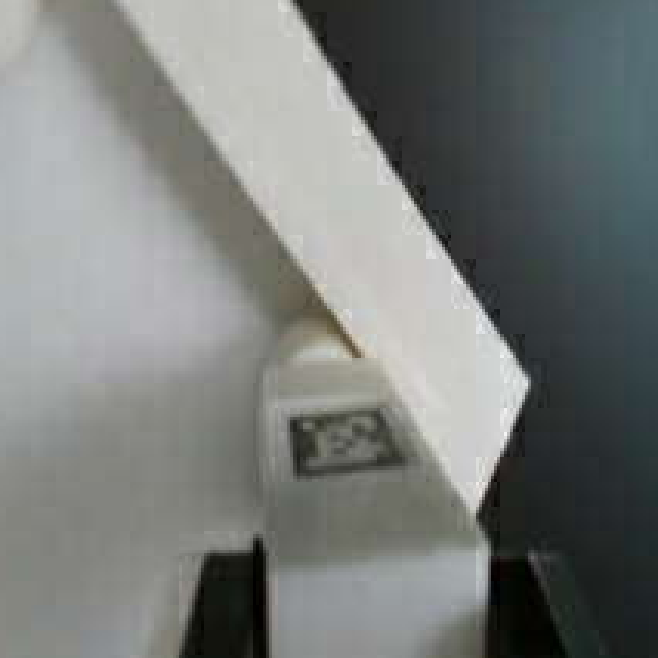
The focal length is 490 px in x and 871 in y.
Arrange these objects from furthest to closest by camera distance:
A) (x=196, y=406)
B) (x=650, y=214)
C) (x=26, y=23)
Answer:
(x=650, y=214) > (x=196, y=406) > (x=26, y=23)

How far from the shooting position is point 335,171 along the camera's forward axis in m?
0.125

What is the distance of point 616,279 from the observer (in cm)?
17.5

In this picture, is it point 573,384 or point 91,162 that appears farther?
point 573,384

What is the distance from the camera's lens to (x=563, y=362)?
17.5 cm

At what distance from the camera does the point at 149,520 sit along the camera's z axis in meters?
0.153

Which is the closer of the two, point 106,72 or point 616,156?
point 106,72

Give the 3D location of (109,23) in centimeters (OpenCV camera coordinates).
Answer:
(-6.0, -4.7, 13.5)

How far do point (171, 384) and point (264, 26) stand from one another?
0.068 meters

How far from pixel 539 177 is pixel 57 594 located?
173 mm

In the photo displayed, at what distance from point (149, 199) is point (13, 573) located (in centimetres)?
7.6

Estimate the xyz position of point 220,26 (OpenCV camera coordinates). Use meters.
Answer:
(-0.026, -0.040, 0.116)

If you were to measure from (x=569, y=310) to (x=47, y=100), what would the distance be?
0.559 ft

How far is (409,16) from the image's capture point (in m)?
0.153

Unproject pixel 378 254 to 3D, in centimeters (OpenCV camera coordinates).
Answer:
(1.3, -1.1, 12.9)

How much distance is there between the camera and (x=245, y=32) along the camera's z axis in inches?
4.62

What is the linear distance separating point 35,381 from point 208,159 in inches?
2.44

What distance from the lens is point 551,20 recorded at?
0.527 feet

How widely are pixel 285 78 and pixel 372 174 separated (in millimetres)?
26

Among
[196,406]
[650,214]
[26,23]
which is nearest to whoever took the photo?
[26,23]

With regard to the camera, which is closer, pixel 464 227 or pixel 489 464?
pixel 489 464

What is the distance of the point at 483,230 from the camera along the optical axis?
165 millimetres

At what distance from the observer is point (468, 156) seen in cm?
16.1
